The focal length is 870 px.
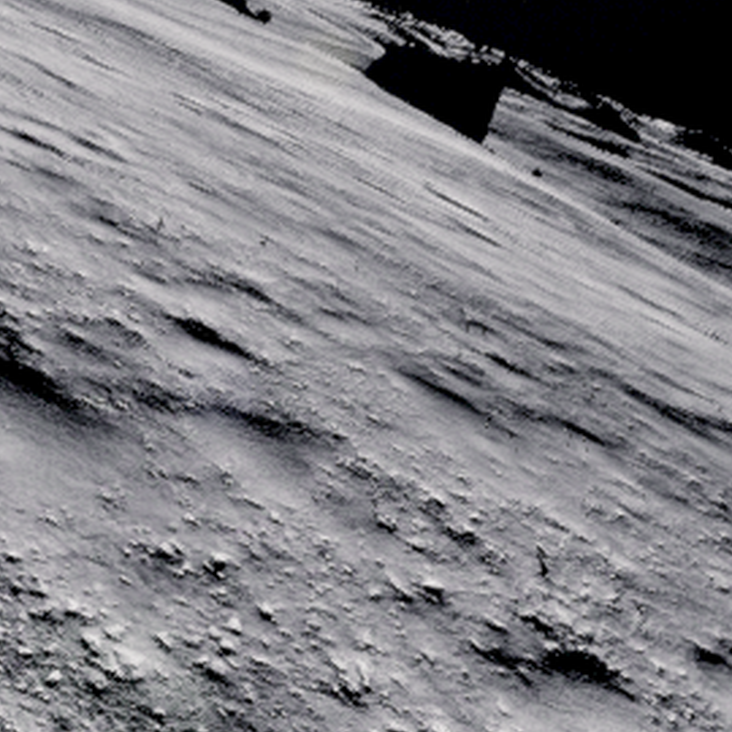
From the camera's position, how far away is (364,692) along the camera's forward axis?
417 centimetres

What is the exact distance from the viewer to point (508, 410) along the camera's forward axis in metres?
8.41

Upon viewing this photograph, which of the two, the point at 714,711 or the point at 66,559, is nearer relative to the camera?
the point at 66,559

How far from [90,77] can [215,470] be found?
11.3 metres

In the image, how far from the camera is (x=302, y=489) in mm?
5372

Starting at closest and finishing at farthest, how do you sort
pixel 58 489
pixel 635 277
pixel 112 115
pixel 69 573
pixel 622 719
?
pixel 69 573 → pixel 58 489 → pixel 622 719 → pixel 112 115 → pixel 635 277

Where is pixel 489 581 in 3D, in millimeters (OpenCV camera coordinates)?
(693, 1205, 5538)

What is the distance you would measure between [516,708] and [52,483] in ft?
8.09

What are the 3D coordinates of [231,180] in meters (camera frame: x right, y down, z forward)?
(-1.87, -2.59, 11.62)

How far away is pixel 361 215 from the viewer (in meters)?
13.3

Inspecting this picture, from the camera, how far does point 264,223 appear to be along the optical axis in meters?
10.2

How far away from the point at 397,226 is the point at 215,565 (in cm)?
998

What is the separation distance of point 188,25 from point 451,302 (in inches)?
1564

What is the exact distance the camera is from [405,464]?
637 centimetres

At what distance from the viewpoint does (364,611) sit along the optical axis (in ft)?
15.3

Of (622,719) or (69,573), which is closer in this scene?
(69,573)

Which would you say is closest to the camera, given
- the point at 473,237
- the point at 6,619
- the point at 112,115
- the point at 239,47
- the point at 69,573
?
the point at 6,619

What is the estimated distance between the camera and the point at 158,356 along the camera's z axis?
19.6ft

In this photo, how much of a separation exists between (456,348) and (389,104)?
44.1 meters

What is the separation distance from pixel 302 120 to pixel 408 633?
18.0m

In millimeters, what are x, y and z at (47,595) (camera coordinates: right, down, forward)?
(-1323, 912, 3688)

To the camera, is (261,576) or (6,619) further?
(261,576)

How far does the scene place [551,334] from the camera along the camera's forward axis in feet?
39.1
